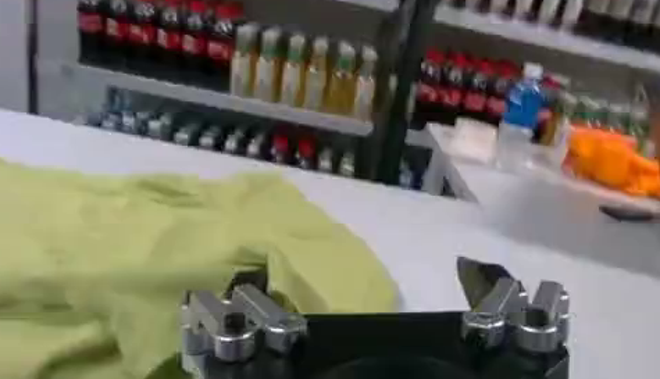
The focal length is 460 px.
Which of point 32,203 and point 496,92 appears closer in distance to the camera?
point 32,203

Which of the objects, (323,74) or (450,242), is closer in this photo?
(450,242)

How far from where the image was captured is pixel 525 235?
1.887ft

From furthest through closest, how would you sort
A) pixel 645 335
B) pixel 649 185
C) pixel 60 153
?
pixel 649 185 > pixel 60 153 > pixel 645 335

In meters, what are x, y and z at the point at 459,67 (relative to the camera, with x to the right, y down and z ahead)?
(0.382, -0.360, 1.325)

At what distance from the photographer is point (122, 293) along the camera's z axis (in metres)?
0.30

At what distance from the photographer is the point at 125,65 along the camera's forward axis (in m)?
1.34

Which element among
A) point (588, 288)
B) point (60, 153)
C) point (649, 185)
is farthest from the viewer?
point (649, 185)

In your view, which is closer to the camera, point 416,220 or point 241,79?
point 416,220

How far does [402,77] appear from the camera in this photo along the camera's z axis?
1.20 m

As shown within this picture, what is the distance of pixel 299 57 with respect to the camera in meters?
1.31

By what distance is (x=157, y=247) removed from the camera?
38.4cm

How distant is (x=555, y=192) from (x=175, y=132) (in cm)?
110.4

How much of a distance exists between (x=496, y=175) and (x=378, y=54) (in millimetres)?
664

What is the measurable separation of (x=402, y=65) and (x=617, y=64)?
3.015ft

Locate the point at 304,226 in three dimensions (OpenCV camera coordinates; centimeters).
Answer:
(-2.4, 3.7, 46.6)

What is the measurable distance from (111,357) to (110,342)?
0.01 metres

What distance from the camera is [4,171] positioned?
463 millimetres

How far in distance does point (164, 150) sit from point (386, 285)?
0.38 meters

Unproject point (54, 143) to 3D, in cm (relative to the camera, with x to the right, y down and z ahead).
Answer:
(-33.0, -5.6, 57.2)

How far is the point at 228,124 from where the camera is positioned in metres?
1.58

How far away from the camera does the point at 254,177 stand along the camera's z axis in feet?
1.79

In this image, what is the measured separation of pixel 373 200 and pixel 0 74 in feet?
6.56
